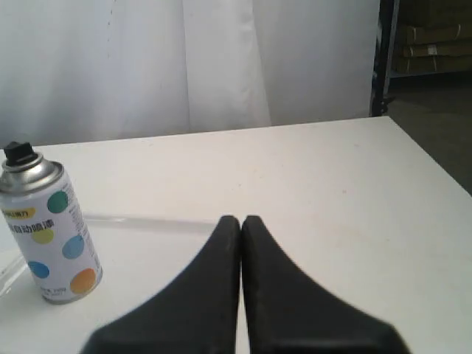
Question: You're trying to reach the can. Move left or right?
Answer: left

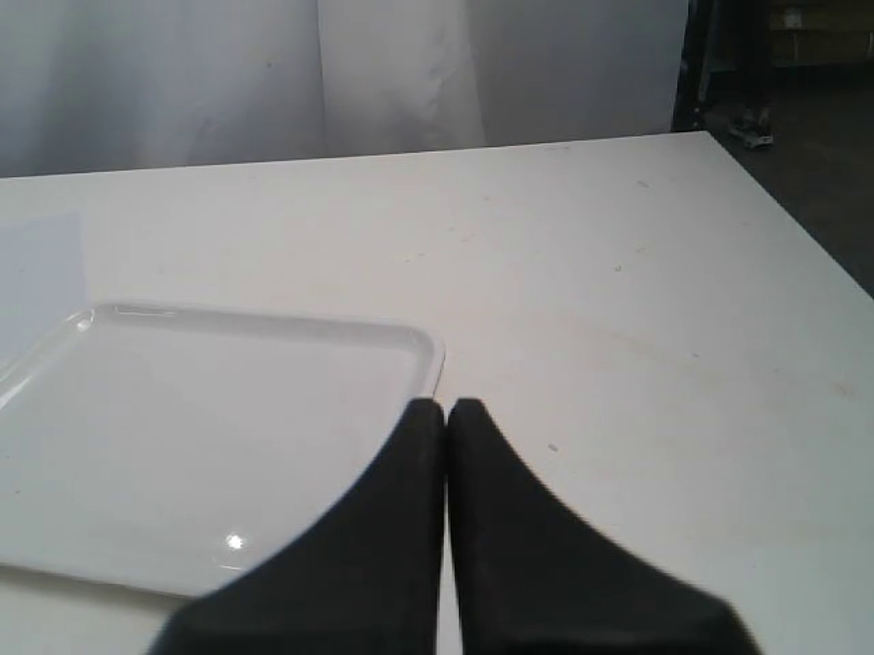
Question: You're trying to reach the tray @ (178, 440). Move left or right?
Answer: left

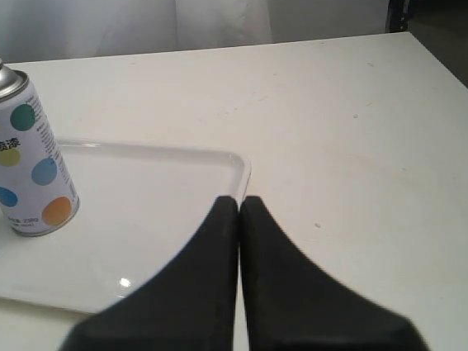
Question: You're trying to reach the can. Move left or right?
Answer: left

